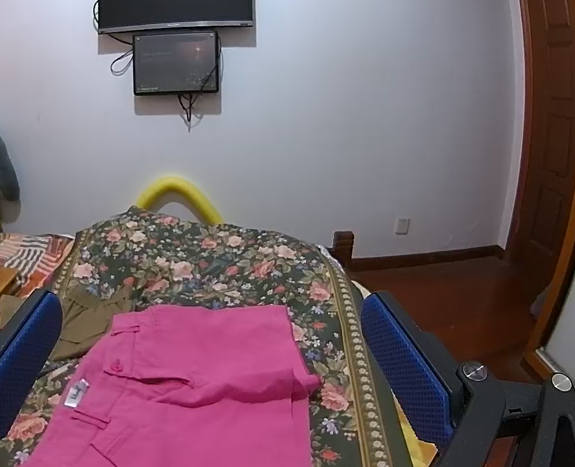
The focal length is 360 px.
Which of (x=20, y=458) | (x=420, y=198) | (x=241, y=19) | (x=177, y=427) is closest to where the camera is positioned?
(x=20, y=458)

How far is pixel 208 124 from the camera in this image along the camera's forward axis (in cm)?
161.2

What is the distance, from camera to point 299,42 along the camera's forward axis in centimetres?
154.9

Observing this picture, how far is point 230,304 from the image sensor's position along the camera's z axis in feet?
2.220

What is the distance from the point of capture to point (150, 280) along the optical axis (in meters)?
0.814

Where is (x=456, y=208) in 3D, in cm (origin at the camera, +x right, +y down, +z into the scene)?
(106.0, -12.8, 206.5)

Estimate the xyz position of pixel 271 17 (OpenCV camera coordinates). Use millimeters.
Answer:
(-35, -1007, 1479)

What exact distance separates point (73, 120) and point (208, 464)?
5.534ft

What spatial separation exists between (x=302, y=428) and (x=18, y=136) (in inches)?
73.57

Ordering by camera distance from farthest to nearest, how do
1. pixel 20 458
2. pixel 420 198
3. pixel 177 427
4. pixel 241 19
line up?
1. pixel 420 198
2. pixel 241 19
3. pixel 177 427
4. pixel 20 458

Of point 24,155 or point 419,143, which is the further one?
point 419,143

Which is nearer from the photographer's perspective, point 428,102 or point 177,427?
point 177,427

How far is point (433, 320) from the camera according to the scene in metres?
1.630

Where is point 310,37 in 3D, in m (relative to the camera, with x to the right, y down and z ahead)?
(0.149, -0.924, 1.550)

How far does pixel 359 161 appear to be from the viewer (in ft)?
5.986

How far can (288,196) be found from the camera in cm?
181.7

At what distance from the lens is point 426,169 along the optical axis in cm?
192.2

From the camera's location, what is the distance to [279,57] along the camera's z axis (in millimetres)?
1559

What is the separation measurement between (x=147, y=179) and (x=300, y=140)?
0.778 m

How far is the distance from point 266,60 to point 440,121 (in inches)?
40.22

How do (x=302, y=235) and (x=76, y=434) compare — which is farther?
(x=302, y=235)

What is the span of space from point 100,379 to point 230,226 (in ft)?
2.211

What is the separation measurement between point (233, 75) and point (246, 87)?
8.0 cm
